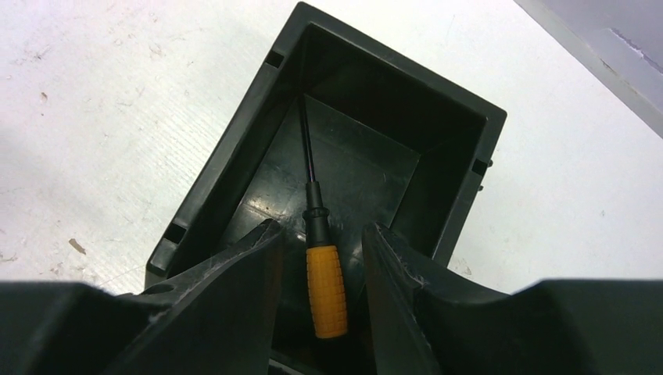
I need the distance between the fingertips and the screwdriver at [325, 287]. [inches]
2.6 inches
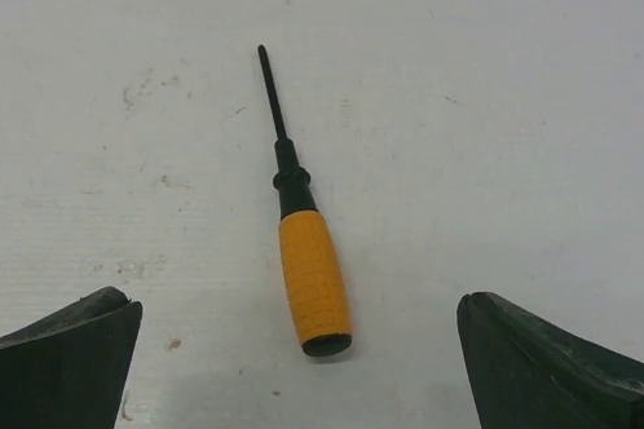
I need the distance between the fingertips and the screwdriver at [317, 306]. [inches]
2.1 inches
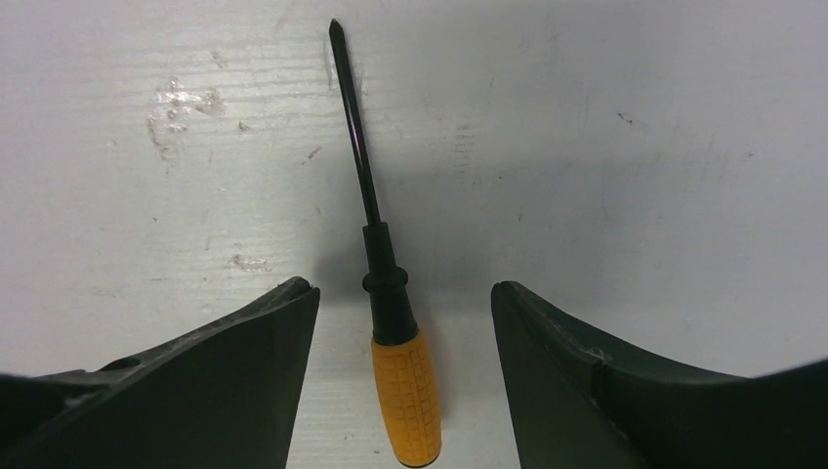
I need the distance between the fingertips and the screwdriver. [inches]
1.2 inches
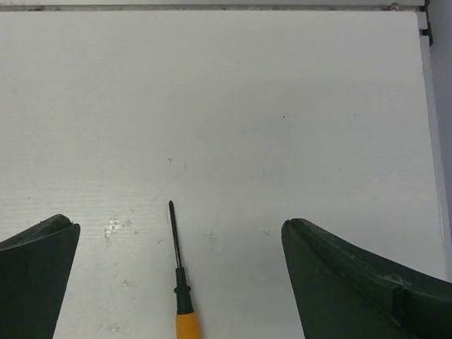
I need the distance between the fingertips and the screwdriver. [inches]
8.4 inches
